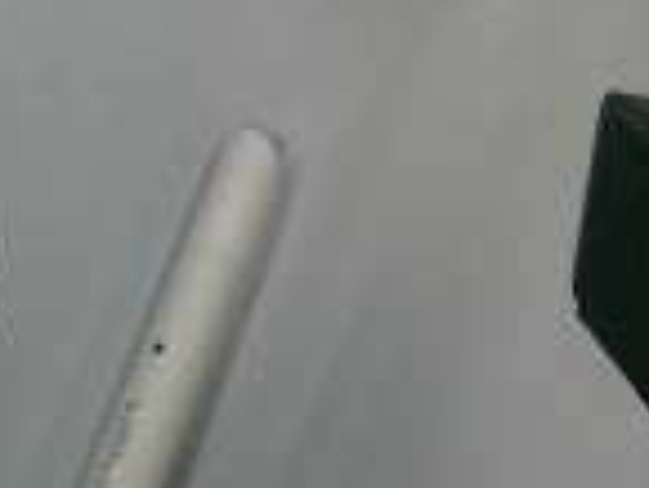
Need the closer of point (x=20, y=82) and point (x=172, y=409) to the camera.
point (x=172, y=409)
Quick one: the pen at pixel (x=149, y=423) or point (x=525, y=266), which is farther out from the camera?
point (x=525, y=266)
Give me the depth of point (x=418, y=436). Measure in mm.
approx. 183mm
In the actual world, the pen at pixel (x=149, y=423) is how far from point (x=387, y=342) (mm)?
approx. 48mm
